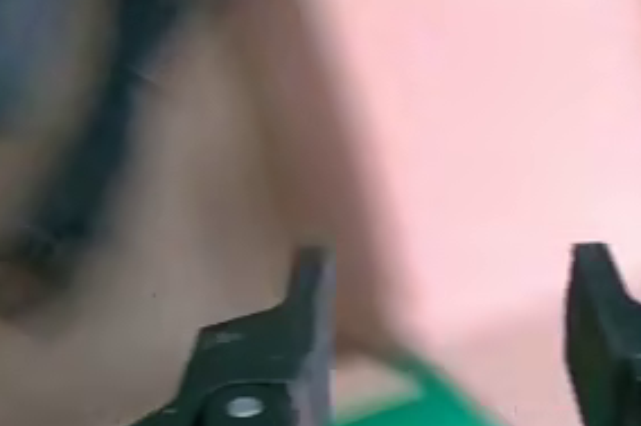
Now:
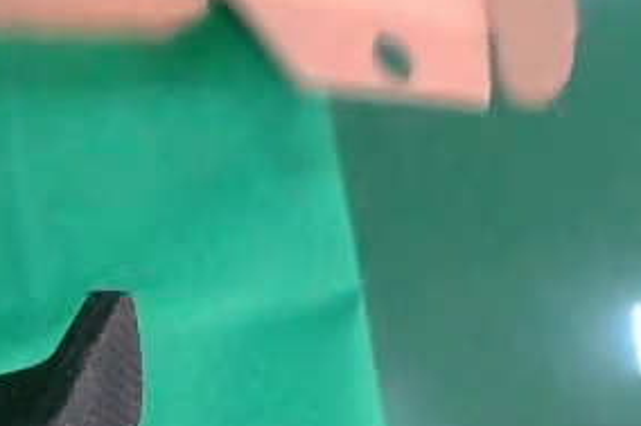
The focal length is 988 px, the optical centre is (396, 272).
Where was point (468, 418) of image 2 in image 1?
out of view
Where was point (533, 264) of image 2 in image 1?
out of view
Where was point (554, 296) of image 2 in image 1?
out of view
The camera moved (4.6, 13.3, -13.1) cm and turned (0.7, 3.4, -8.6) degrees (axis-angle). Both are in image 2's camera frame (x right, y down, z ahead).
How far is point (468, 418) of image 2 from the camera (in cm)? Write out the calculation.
In image 1: out of view, so can't triangulate
Depth by eye ~ 51.0 cm
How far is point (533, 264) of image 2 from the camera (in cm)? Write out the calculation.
In image 1: out of view, so can't triangulate
Depth by eye ~ 54.3 cm
